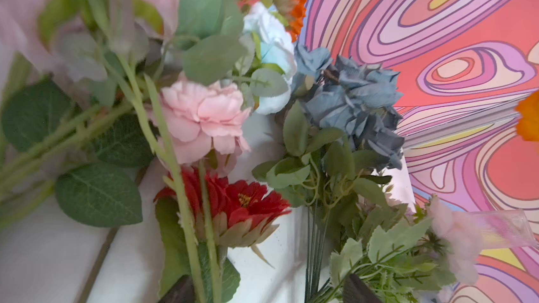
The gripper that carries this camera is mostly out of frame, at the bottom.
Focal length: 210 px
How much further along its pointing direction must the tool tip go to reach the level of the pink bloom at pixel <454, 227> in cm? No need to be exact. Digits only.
9

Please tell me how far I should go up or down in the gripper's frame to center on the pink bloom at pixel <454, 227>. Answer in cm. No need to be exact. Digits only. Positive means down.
5

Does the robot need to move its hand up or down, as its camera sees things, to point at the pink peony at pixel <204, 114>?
up

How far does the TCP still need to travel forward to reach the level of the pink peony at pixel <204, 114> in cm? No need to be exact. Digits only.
5

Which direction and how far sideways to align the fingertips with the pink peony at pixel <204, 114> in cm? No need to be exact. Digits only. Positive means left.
3

